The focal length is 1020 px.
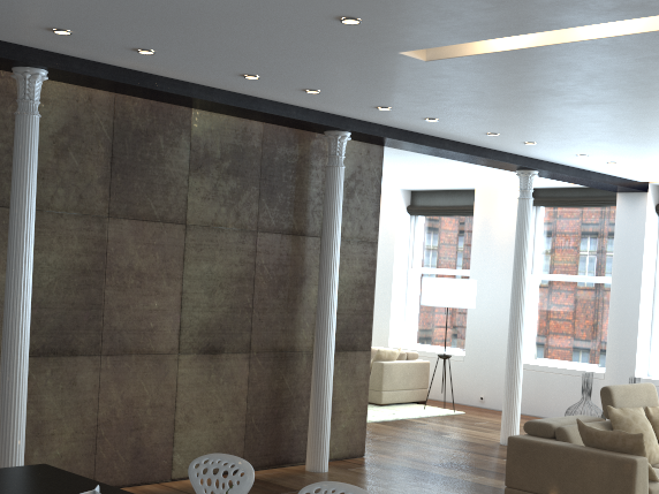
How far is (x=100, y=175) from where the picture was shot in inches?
287

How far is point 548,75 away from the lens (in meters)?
6.46

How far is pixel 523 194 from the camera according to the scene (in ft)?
35.7

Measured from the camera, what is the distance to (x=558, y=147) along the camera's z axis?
975cm

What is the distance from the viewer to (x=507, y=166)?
10574mm

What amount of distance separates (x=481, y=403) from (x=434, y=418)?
1.58m

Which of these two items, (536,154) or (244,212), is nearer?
(244,212)

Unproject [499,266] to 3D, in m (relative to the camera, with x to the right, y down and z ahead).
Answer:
(2.27, 0.27, 13.83)

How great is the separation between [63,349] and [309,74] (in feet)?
8.39

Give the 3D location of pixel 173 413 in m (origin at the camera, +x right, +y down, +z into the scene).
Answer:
(-1.21, 1.29, 7.82)

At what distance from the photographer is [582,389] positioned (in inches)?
472

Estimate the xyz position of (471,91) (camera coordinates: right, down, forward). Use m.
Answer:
(0.97, -1.06, 7.13)

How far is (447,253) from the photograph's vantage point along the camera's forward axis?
14.9 metres

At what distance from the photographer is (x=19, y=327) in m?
6.49

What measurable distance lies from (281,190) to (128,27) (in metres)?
3.08

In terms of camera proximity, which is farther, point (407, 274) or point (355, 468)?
point (407, 274)

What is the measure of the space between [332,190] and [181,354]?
76.2 inches

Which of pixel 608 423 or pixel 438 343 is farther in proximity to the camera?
pixel 438 343

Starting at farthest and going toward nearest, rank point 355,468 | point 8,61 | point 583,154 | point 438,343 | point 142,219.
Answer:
1. point 438,343
2. point 583,154
3. point 355,468
4. point 142,219
5. point 8,61

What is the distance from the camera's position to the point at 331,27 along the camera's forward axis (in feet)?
18.0

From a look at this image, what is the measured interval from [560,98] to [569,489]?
271 cm

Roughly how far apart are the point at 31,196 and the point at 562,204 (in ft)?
28.0

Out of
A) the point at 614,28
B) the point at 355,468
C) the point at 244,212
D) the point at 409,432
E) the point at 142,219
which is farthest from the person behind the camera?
the point at 409,432
